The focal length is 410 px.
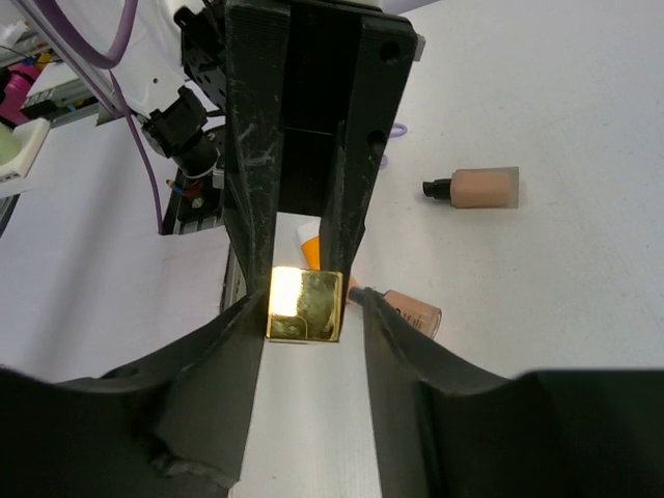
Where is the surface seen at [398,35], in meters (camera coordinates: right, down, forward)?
(0.024, -0.080, 0.148)

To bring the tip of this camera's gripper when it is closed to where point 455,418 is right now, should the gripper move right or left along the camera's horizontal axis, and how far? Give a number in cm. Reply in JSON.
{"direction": "right", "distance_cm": 2.1}

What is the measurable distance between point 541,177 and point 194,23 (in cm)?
37.4

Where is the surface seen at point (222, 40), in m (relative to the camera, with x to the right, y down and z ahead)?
(-0.077, -0.149, 0.281)

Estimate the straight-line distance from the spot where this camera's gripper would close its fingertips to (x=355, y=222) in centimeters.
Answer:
3.6

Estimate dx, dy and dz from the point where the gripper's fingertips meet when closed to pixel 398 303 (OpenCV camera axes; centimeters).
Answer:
(6.8, 2.8, 22.9)

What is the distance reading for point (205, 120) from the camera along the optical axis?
22.31 inches

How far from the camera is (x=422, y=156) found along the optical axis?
51.9 cm

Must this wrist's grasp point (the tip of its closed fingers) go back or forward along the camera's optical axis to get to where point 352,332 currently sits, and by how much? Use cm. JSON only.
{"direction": "forward", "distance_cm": 26.6}

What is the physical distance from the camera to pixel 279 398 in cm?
40.1

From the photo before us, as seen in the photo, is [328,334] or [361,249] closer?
[328,334]

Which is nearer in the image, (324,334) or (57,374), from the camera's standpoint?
(324,334)

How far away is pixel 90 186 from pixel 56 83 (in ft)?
1.451

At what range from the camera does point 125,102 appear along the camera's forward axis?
49.2 centimetres

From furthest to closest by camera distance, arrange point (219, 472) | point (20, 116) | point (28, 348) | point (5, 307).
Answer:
point (20, 116), point (5, 307), point (28, 348), point (219, 472)

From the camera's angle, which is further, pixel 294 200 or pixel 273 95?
pixel 294 200

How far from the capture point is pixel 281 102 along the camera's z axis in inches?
6.07

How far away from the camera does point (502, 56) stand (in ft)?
1.894

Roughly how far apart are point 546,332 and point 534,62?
39.4cm

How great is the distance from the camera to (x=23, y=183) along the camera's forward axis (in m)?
0.825

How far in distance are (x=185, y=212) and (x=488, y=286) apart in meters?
0.430

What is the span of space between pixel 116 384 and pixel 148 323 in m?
0.487

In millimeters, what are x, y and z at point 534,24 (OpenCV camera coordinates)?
(299, -341, 593)

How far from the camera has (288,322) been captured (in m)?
0.128

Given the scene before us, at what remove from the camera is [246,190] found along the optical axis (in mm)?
155

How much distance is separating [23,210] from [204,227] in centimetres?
45.4

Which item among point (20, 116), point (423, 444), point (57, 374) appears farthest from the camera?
point (20, 116)
